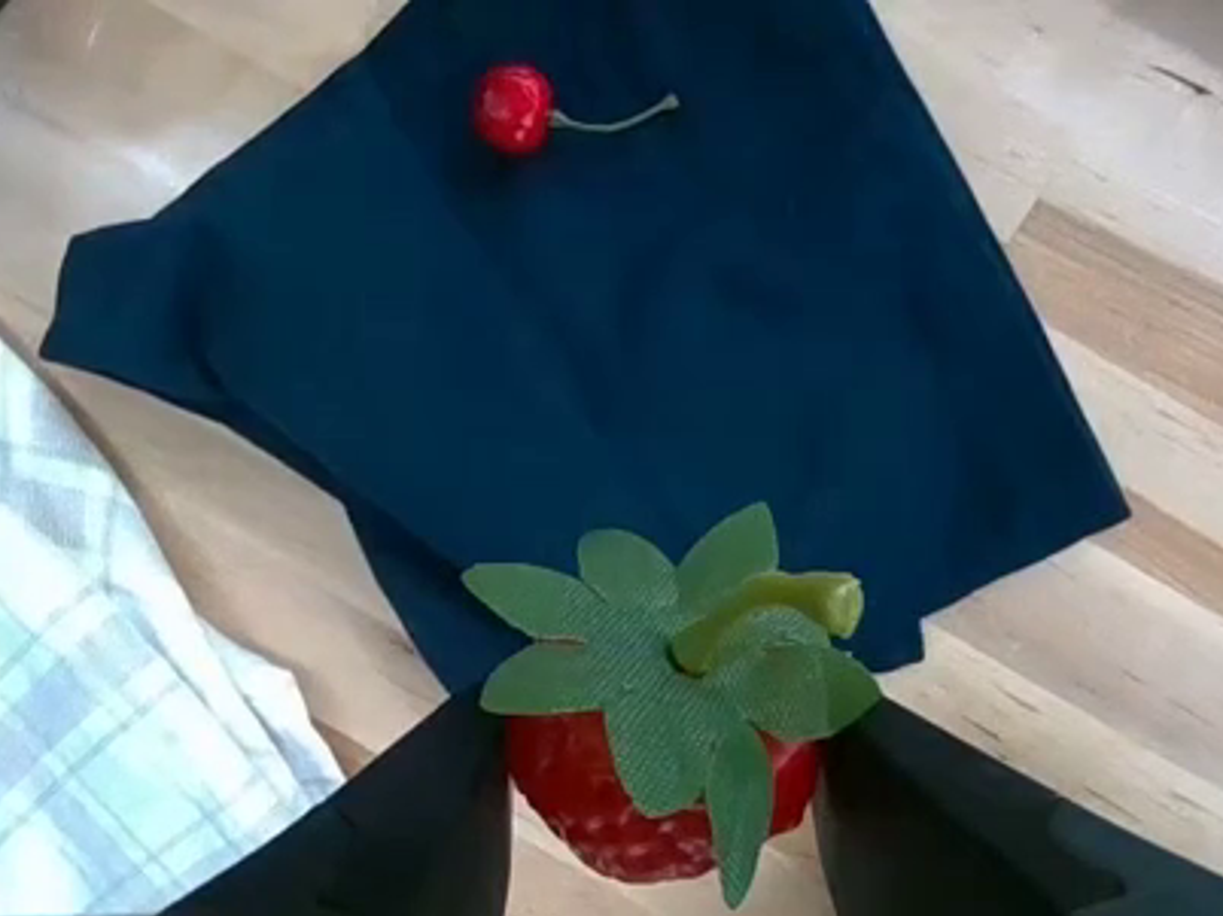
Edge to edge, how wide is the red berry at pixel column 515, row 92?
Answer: 2.0 centimetres
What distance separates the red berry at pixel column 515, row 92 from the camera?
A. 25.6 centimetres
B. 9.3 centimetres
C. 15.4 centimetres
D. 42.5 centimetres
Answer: A.
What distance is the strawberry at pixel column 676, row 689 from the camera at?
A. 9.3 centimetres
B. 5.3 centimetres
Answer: A.
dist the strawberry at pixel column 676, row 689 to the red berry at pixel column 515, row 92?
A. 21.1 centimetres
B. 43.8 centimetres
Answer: A.
